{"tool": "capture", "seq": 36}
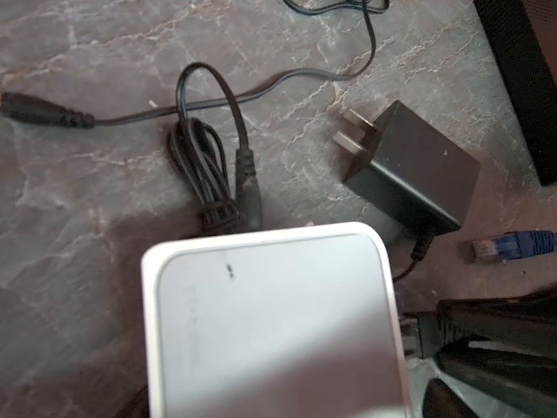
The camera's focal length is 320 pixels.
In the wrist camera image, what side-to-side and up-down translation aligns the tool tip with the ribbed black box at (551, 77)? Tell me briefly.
15.9 centimetres right and 7.4 centimetres up, roughly.
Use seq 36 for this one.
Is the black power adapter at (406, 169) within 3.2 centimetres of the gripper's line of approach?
No
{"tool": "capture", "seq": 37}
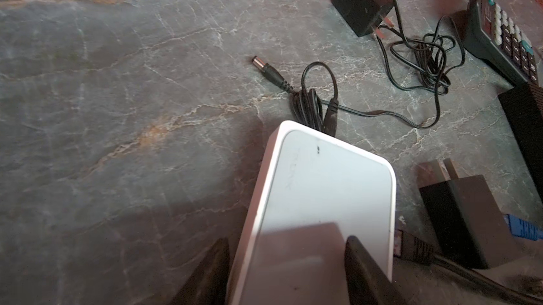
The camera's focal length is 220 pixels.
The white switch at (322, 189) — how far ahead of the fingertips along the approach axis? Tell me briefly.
Approximately 1.5 centimetres.
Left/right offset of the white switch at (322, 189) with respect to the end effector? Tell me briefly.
1.7 centimetres right or so.
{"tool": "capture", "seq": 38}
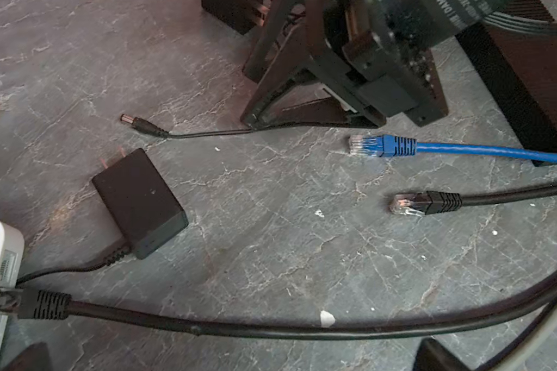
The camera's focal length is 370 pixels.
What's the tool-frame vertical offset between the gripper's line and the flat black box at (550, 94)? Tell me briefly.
You need 0.5 centimetres up.
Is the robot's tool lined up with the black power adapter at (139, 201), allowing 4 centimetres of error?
No
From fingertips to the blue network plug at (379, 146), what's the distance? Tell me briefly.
Estimated at 19.9 centimetres.
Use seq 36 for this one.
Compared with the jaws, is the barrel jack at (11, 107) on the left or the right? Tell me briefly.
Left, judging by the image.
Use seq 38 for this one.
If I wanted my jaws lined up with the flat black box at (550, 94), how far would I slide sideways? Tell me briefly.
Estimate: 23.1 centimetres right.
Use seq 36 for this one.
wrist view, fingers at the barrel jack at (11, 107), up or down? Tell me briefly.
Up, as the camera sees it.
